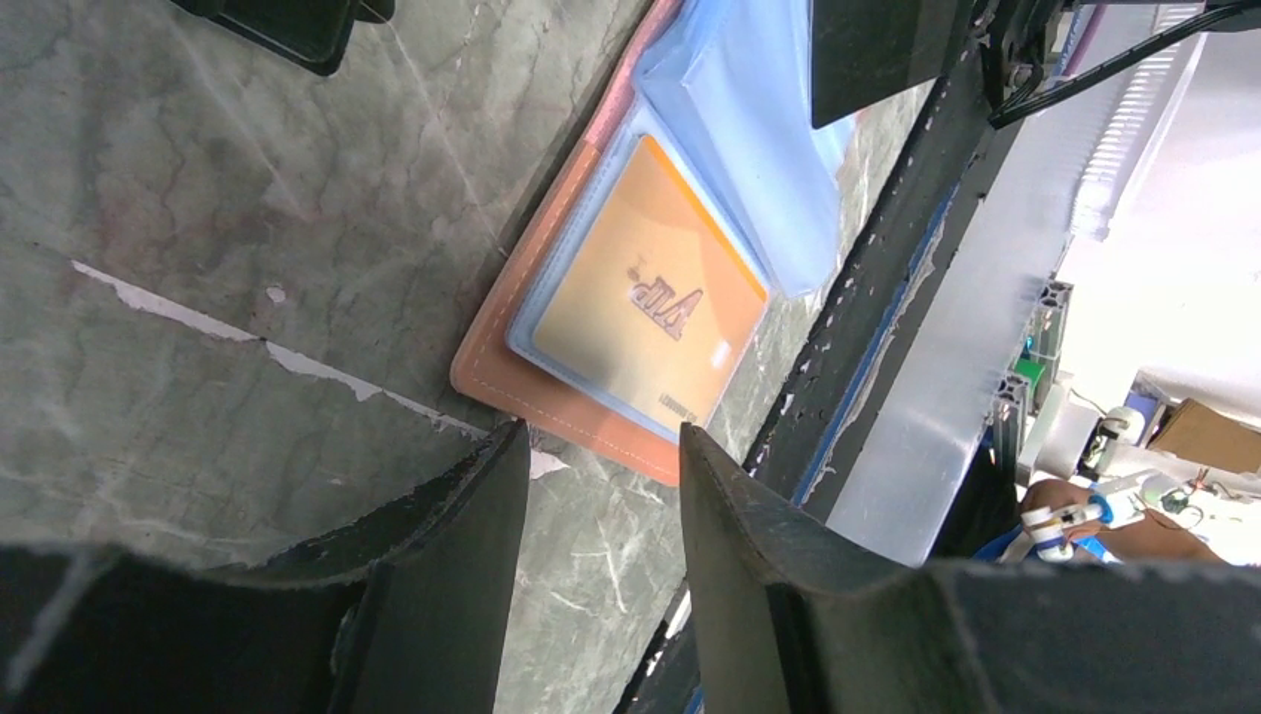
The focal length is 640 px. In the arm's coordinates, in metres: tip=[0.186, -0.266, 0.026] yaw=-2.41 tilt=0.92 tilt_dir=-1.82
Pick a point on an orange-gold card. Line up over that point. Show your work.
Orange-gold card: at (659, 301)
Where the gripper would land: (564, 416)
Offset right in the picture ≈ 0.030 m
Offset up in the picture ≈ 0.023 m
Picture right, in the arm's axes = (cos(yaw), sin(yaw)) = (cos(-2.41), sin(-2.41)) = (-0.744, -0.668)
Picture up, in the arm's axes = (-sin(yaw), cos(yaw)) = (0.668, -0.744)
Move = offset right × picture right + offset up × picture up = 0.030 × (-0.744, -0.668) + 0.023 × (0.668, -0.744) = (-0.007, -0.037) m
Goal = tip + move = (0.186, -0.266) + (-0.007, -0.037) = (0.179, -0.303) m
Distance to move = √((-0.007)² + (-0.037)²) = 0.038 m
Lined up before moving (within 0.02 m)? 0.038 ≥ 0.02, so no
